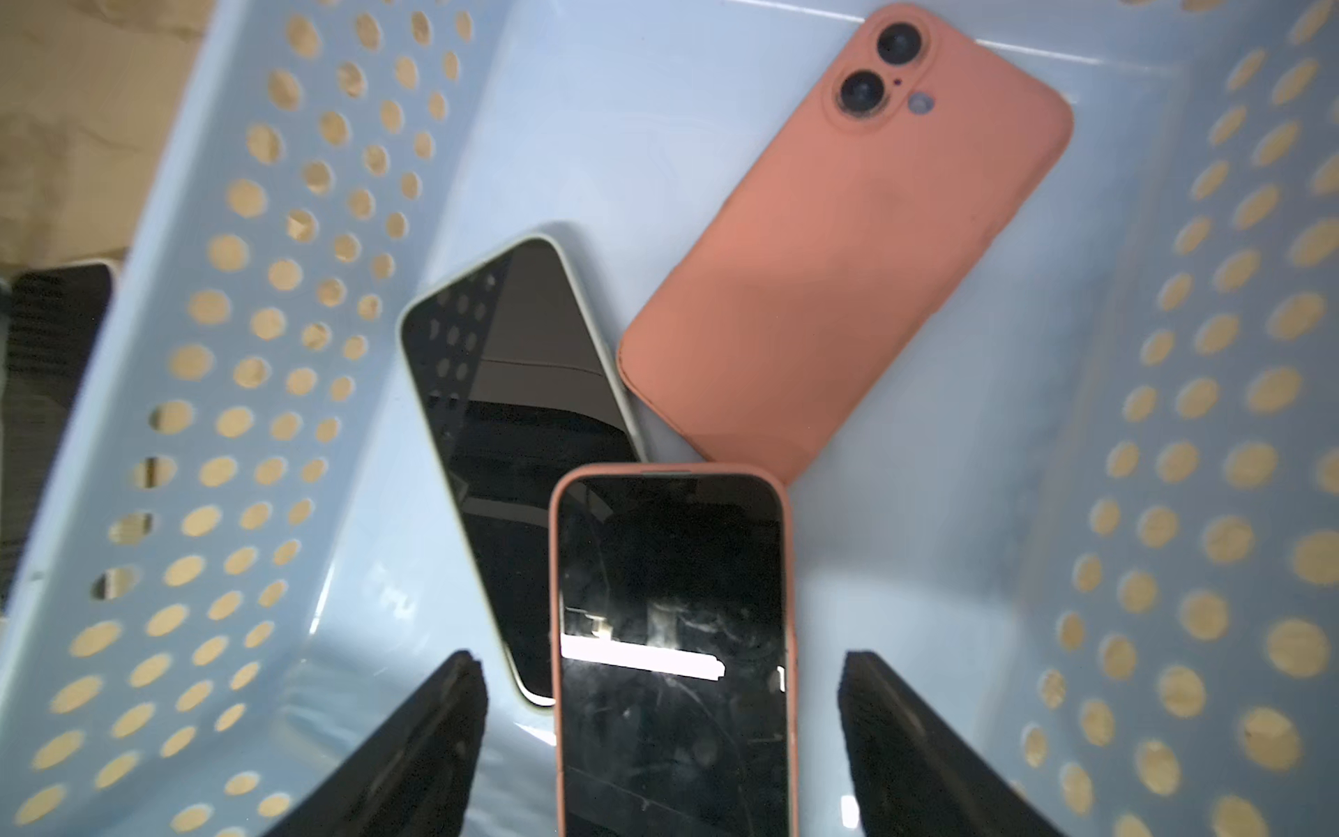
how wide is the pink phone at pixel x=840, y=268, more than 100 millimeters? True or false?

false

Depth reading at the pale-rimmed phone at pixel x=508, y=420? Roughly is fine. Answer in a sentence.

The pale-rimmed phone at pixel x=508, y=420 lies at roughly 172 millimeters from the camera.

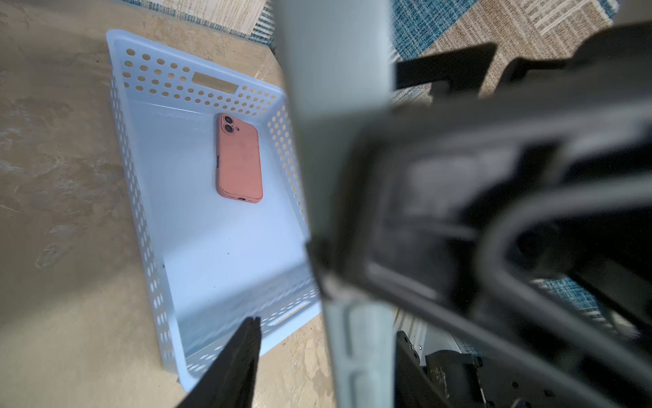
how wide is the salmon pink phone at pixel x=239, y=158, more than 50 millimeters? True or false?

true

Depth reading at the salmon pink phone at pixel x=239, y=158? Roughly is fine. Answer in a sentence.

The salmon pink phone at pixel x=239, y=158 lies at roughly 363 millimeters from the camera.

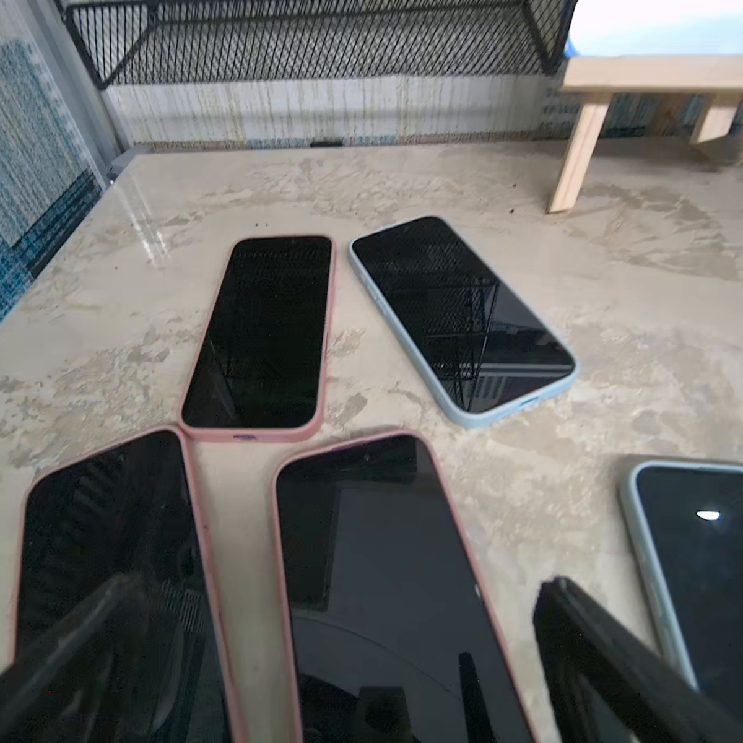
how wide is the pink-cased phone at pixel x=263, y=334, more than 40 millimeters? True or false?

true

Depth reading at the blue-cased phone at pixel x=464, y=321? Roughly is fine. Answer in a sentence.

The blue-cased phone at pixel x=464, y=321 lies at roughly 232 millimeters from the camera.

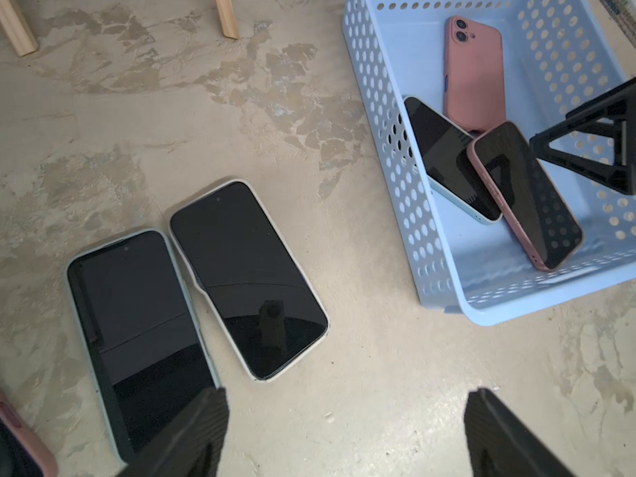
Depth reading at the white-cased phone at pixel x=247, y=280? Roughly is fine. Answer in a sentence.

The white-cased phone at pixel x=247, y=280 lies at roughly 247 millimeters from the camera.

